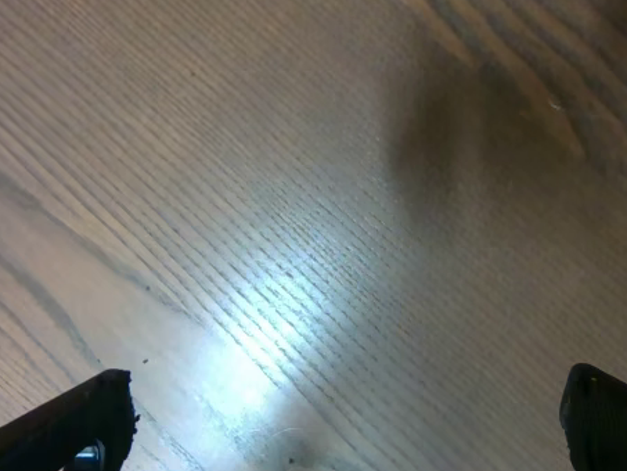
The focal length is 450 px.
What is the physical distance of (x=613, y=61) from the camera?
0.586 ft

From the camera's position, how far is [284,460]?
0.243 m

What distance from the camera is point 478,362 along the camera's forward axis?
21.2 cm

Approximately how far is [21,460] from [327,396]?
179mm

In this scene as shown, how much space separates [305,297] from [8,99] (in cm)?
18.9

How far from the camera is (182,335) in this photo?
0.801ft

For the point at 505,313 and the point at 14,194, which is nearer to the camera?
the point at 505,313

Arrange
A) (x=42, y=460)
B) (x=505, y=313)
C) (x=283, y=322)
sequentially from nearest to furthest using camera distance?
(x=42, y=460), (x=505, y=313), (x=283, y=322)

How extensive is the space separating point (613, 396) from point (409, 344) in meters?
0.145

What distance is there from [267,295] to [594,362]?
0.519 ft

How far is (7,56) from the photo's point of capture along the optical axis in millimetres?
240

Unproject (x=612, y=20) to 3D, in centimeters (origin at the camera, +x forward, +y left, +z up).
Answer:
(17.6, -12.3, 8.9)

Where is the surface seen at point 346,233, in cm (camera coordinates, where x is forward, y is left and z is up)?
(21.6, -1.6, 0.1)

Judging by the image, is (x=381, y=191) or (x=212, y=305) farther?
(x=212, y=305)

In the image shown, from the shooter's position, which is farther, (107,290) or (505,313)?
(107,290)

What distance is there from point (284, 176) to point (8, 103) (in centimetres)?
15.5

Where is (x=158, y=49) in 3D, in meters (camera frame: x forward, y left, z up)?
(0.222, 0.075, 0.091)

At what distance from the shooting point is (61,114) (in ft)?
0.782

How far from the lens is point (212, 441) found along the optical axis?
0.250 m

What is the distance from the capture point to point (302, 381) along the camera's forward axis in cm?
23.3

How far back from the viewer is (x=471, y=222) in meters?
0.202

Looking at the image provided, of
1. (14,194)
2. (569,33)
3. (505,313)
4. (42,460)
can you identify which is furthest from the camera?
(14,194)

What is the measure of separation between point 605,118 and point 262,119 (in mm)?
152
